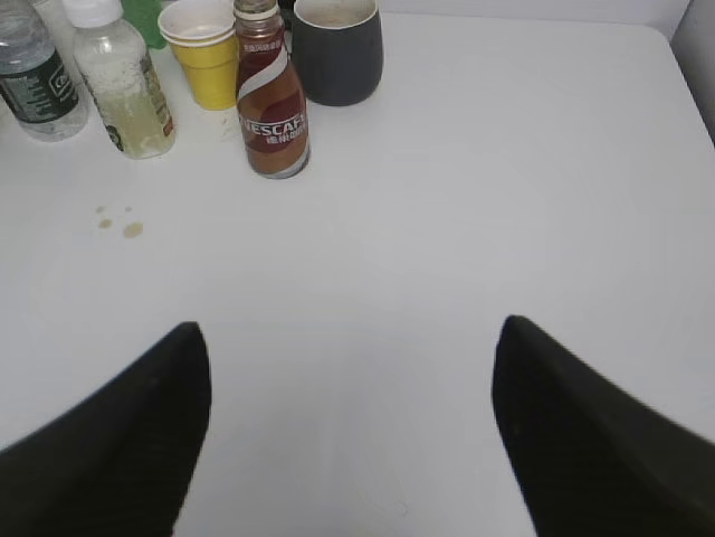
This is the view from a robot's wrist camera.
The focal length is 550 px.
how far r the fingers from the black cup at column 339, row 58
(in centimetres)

around 42.0 centimetres

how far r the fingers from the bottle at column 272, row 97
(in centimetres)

around 33.0 centimetres

